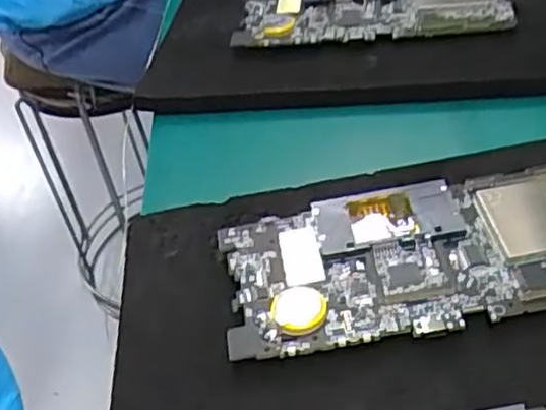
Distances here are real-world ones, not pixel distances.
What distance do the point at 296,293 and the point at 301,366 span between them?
29 millimetres

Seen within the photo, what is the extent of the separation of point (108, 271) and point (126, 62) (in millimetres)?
589

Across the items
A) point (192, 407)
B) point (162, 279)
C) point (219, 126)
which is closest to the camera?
point (192, 407)

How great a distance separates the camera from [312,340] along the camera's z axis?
9.60 inches

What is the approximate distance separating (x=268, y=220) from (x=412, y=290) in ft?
0.230

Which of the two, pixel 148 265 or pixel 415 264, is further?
pixel 148 265

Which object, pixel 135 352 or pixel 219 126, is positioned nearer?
pixel 135 352

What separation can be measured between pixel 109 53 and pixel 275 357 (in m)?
0.675

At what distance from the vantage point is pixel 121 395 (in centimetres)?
24.8

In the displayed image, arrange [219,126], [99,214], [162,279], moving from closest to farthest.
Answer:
1. [162,279]
2. [219,126]
3. [99,214]

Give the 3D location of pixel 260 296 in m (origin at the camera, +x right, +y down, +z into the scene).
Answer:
(-0.004, 0.034, 0.263)

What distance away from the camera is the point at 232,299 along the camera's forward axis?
26.7cm

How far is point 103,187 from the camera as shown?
48.10 inches

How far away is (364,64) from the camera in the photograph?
0.373 meters

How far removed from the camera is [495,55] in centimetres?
36.4

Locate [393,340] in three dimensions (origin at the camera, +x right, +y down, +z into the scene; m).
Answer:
(0.042, 0.046, 0.241)

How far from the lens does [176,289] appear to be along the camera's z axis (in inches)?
11.23

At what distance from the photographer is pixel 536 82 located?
0.354 meters

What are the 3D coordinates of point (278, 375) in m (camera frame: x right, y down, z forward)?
(0.002, 0.059, 0.241)

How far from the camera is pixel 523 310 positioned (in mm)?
240

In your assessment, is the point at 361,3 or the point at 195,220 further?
the point at 361,3

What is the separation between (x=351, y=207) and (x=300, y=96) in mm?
108

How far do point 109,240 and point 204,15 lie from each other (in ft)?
3.053
